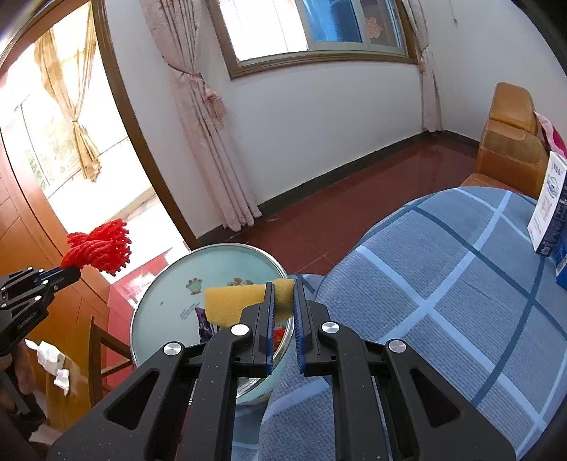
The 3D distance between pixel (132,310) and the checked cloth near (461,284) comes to one hundred forty-seven centimetres.
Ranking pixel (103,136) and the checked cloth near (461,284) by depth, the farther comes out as pixel (103,136).
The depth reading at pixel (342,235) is one hundred fifteen centimetres.
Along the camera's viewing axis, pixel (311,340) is seven centimetres out.
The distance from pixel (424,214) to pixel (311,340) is twenty-five centimetres.
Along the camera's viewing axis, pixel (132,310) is one hundred five centimetres out.
